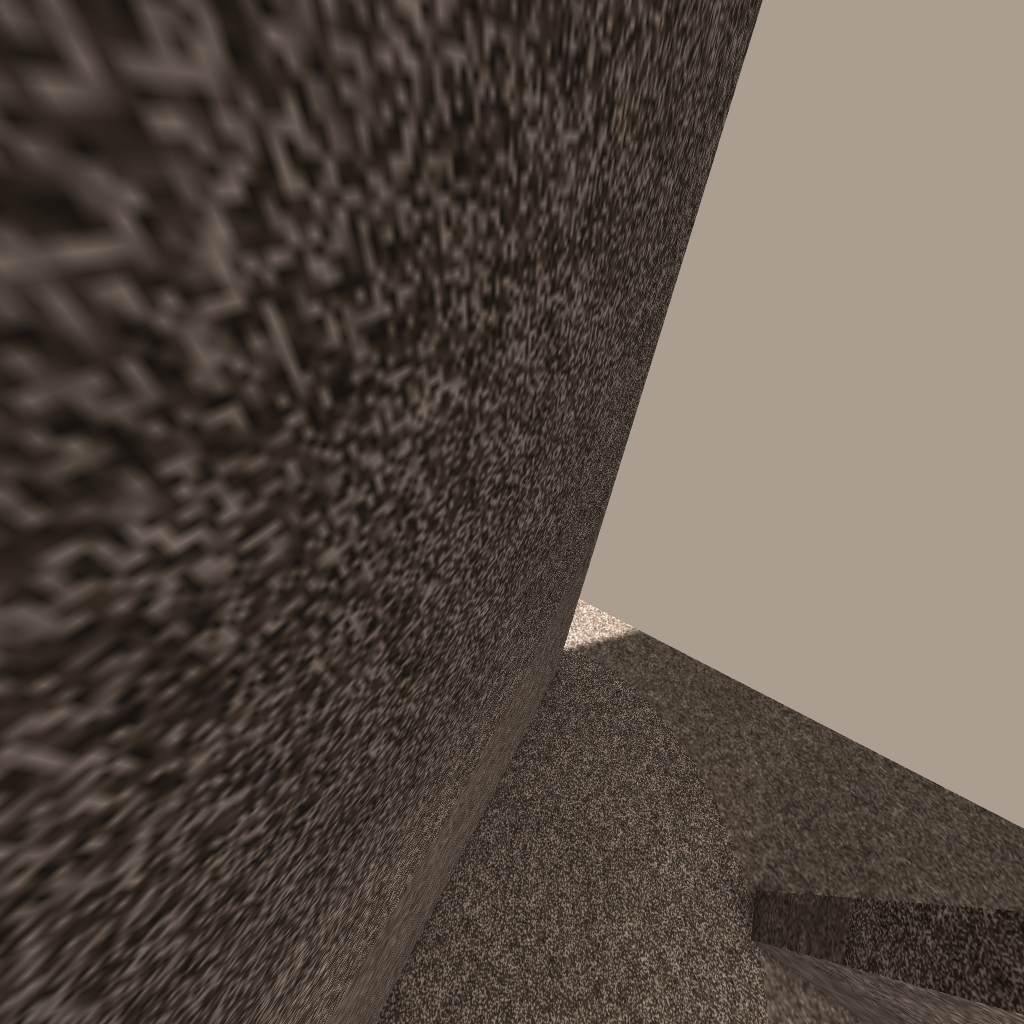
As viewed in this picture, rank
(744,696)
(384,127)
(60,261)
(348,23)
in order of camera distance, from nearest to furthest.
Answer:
(60,261) < (348,23) < (384,127) < (744,696)

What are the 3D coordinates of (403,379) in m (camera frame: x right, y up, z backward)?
(-0.061, 0.074, -0.207)

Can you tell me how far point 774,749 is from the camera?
1.92m

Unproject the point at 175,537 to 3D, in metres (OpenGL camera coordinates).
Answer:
(-0.127, -0.010, -0.139)

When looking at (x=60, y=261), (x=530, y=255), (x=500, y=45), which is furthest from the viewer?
(x=530, y=255)

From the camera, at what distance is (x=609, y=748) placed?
1896mm

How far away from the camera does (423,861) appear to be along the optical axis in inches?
34.00

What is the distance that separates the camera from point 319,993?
55.0 centimetres

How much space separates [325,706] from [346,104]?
0.33 metres

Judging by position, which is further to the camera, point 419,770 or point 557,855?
point 557,855

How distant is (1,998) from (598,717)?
7.106ft

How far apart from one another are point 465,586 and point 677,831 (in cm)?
203.2

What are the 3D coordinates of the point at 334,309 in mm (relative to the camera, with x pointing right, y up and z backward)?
(-76, 86, -157)

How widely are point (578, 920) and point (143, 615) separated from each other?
2.12m

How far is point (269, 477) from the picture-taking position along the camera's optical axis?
6.37 inches

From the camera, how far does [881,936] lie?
100.4 centimetres

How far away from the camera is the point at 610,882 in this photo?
1556mm

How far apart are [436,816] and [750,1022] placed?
164.4 cm

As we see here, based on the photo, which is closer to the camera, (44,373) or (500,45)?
(44,373)

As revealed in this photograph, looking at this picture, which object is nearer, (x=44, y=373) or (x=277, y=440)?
(x=44, y=373)

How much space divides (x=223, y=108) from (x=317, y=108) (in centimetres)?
3.3

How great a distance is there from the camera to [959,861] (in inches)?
64.42

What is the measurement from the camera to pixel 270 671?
0.21 metres
